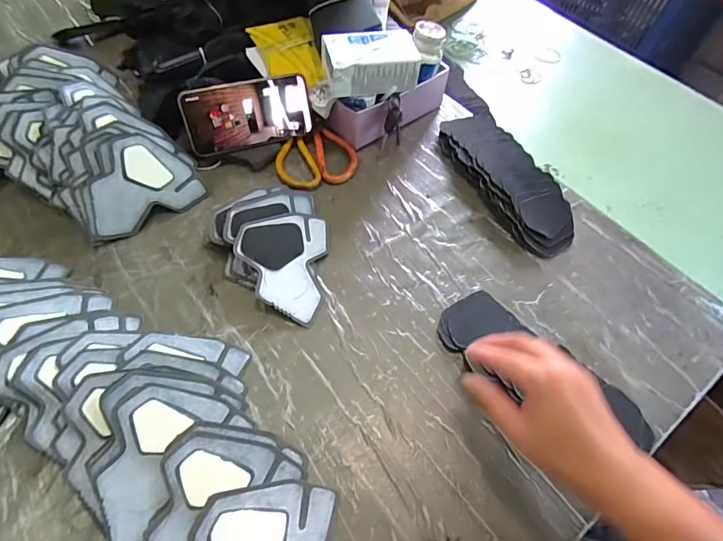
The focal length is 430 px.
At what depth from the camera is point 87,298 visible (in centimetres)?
43.3

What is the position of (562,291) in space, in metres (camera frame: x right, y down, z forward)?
(0.222, 0.023, 0.470)

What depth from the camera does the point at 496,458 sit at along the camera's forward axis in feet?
1.22

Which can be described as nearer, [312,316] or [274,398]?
[274,398]

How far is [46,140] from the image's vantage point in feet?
1.62

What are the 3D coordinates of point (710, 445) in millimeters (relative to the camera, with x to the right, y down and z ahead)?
(471, 236, 574)

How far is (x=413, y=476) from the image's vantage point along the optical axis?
1.193ft

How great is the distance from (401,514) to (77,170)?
1.600 feet

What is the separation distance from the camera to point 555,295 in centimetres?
46.7

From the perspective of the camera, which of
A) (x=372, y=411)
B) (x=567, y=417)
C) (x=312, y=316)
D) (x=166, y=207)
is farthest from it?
(x=166, y=207)

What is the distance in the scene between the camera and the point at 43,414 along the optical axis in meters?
0.36

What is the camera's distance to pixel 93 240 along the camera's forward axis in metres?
0.48

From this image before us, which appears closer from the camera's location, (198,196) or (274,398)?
(274,398)

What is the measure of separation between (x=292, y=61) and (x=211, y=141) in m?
0.16

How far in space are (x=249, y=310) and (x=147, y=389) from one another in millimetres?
123

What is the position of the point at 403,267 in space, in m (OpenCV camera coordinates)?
(0.047, -0.004, 0.481)

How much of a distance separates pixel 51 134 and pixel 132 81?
0.661ft

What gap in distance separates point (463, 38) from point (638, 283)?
60.6 centimetres

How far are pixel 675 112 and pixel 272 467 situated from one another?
0.84m

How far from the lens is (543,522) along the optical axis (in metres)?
0.35

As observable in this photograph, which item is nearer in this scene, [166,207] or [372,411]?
[372,411]

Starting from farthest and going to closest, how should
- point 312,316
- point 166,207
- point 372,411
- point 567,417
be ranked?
point 166,207 → point 312,316 → point 372,411 → point 567,417

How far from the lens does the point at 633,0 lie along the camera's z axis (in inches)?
49.29
